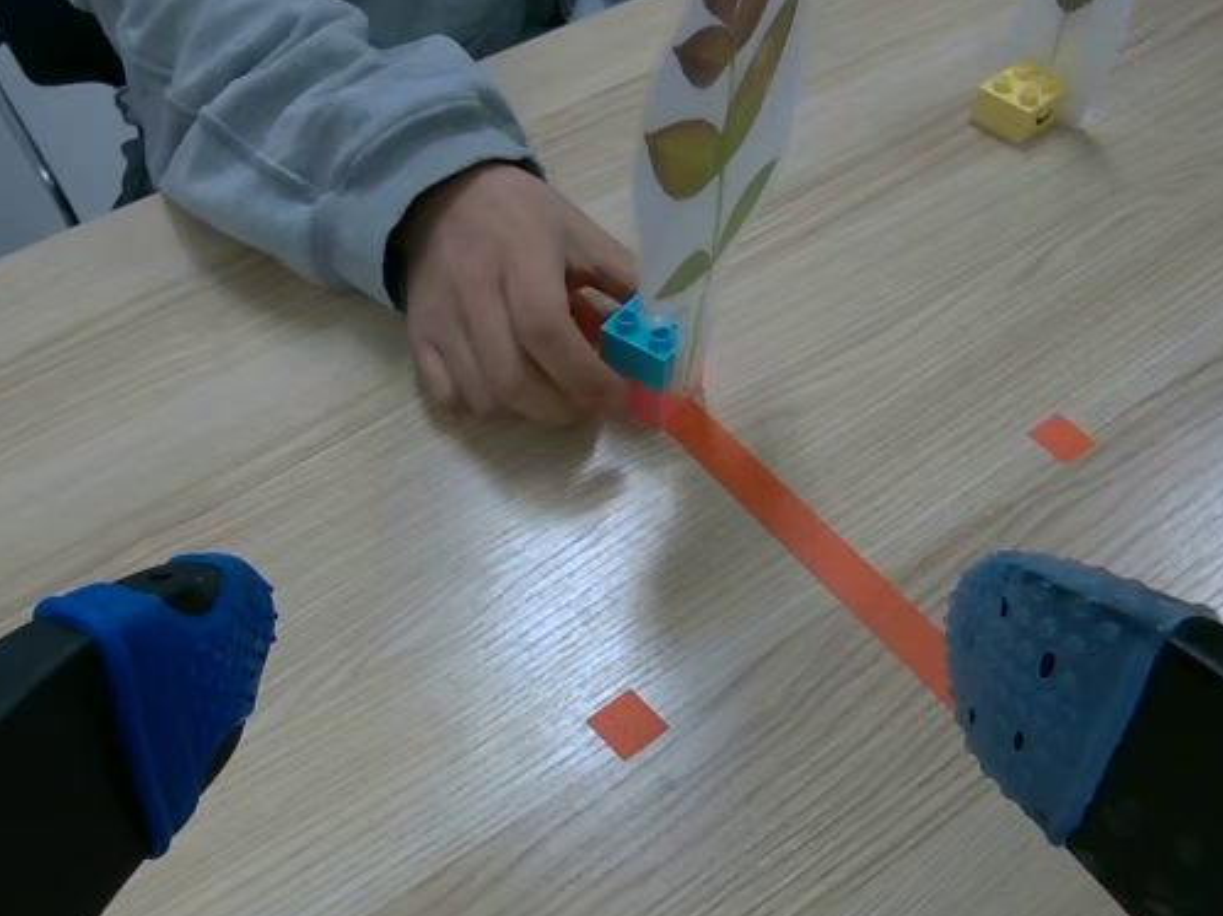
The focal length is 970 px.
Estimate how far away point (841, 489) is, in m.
0.38
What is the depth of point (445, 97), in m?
0.40
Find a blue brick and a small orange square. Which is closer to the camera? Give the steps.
Blue brick: pixel (637, 342), depth ~ 38.1 cm
Small orange square: pixel (627, 723), depth ~ 33.1 cm
Comparison: 33.1 < 38.1
Answer: small orange square
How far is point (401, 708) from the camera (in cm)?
33.9
